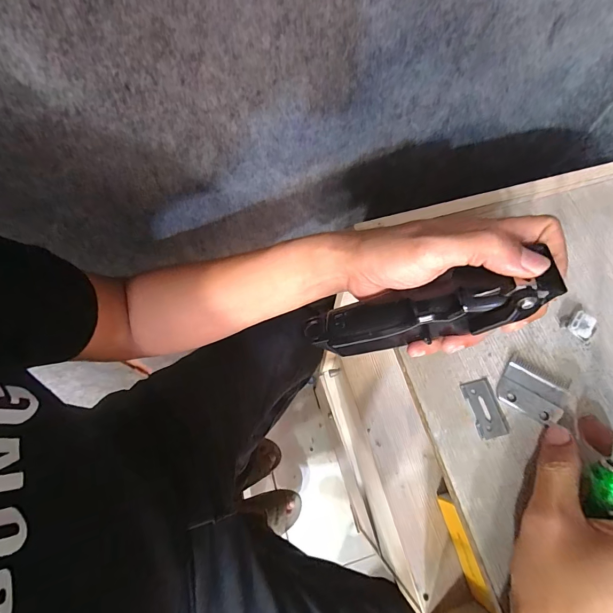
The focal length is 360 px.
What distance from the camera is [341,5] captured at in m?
0.278

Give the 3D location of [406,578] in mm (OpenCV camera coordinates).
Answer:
(158, 431, 577)

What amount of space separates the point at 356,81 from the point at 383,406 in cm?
41.0

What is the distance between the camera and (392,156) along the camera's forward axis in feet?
1.481

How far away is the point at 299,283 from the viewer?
301 mm

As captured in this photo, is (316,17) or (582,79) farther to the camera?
(582,79)

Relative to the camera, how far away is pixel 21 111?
27.9 cm

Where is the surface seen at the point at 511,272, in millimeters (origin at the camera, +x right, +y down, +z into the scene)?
(118, -19, 209)

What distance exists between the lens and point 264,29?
0.920 ft

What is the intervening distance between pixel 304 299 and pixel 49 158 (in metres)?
0.260

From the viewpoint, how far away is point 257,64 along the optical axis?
30.3 cm

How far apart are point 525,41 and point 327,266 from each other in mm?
320

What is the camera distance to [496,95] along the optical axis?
1.375 ft

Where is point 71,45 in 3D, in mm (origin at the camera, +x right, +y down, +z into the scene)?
(-161, -179, 249)

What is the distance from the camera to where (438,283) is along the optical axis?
24.4cm

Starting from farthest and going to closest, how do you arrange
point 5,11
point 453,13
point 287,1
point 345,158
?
point 345,158, point 453,13, point 287,1, point 5,11

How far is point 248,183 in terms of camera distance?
0.428 meters

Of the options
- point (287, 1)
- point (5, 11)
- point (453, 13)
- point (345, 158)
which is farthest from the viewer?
point (345, 158)

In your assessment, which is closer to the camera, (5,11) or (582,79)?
(5,11)

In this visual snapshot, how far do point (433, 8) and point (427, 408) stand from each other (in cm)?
32.5

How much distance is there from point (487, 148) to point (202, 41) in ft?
1.275

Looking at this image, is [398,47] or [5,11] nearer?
[5,11]

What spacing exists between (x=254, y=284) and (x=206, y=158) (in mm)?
157
